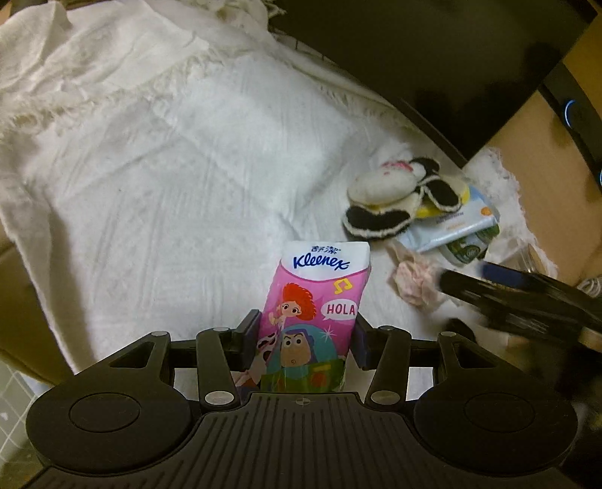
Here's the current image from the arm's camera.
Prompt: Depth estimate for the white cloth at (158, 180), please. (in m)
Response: I'd say 0.183 m.

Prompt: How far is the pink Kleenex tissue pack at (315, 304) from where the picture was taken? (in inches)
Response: It's 4.9 in away.

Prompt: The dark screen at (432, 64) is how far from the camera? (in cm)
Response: 29.3 cm or so.

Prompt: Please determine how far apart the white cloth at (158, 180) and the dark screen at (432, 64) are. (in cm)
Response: Approximately 36.1 cm.

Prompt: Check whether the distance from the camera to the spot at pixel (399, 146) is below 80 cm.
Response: yes

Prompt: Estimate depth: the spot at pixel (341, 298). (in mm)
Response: I'd estimate 125 mm.

